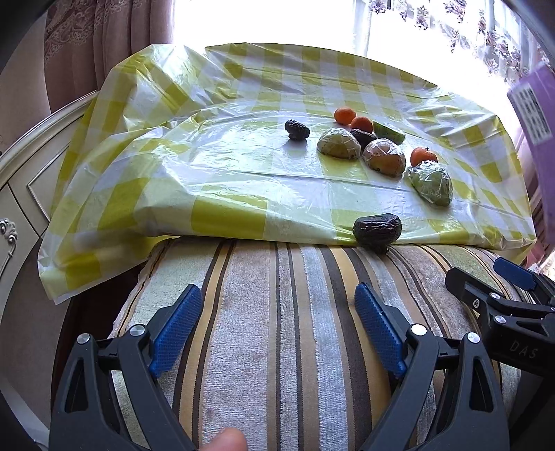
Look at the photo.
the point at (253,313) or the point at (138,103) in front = The point at (253,313)
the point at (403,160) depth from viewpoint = 24 cm
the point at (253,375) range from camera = 9 cm
